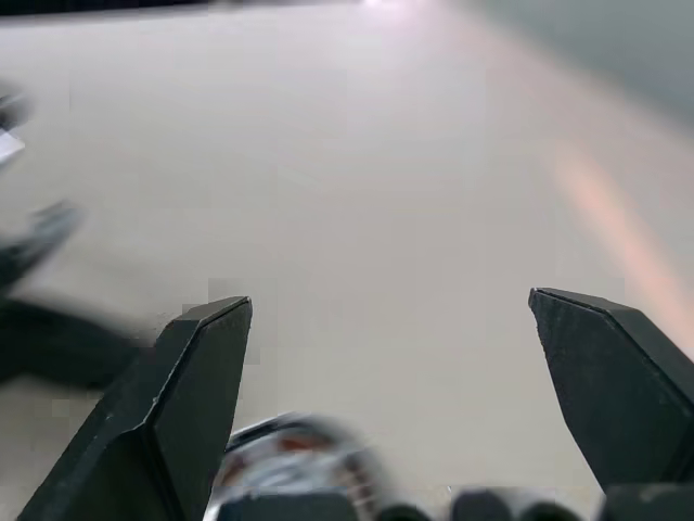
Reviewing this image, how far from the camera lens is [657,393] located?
64 mm

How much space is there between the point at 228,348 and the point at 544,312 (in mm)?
73

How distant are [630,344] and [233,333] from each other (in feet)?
0.25

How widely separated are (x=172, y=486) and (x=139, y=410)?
14 mm

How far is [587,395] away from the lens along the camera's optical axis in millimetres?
82

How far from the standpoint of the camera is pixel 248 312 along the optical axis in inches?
4.10

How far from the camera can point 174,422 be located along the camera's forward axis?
0.06m

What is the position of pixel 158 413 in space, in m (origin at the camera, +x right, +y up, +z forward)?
(-0.026, -0.022, 0.060)

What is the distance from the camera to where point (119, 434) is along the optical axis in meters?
0.06

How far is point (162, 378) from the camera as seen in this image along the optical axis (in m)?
0.07

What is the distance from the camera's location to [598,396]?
7.8 cm

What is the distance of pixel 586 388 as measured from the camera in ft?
0.27

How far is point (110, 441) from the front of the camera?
0.184ft

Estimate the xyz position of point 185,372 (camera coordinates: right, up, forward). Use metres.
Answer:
(-0.025, -0.018, 0.067)

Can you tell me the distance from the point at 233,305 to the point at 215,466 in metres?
0.03

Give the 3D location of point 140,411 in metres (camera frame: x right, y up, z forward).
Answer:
(-0.029, -0.022, 0.060)

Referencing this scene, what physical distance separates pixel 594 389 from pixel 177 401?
7.5cm
